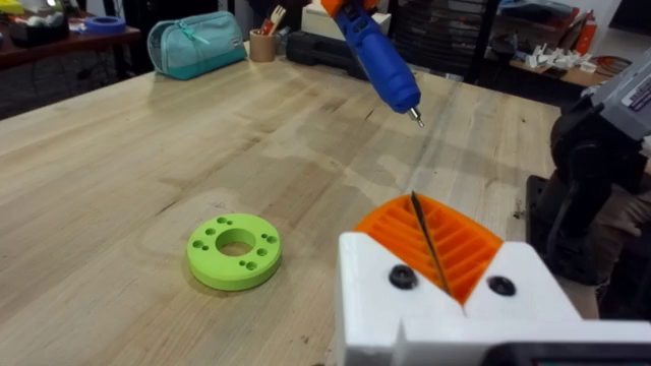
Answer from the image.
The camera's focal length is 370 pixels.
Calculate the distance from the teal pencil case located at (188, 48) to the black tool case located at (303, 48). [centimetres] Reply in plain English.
26.6 cm
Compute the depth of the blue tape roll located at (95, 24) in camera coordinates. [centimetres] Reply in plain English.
It's about 130.1 cm away.
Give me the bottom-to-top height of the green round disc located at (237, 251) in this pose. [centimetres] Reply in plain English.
It's 2.1 cm tall.
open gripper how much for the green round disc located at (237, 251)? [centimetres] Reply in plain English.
8.5 cm wide.
